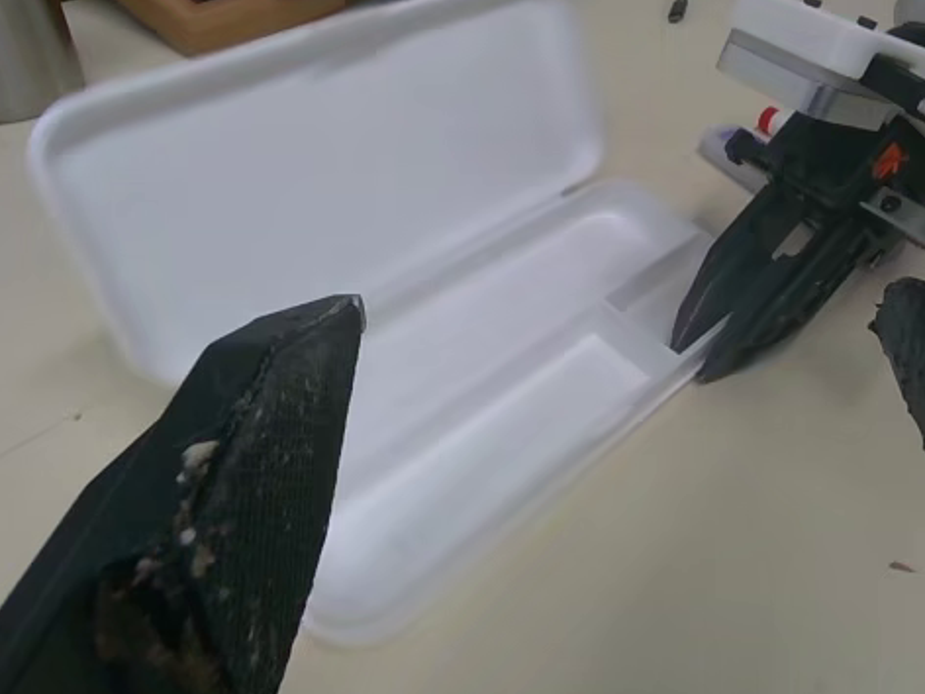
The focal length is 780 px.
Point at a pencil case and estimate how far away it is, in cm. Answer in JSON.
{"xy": [390, 269], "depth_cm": 30.8}
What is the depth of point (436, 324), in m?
0.289
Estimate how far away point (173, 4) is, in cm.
44.7
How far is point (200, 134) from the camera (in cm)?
25.4
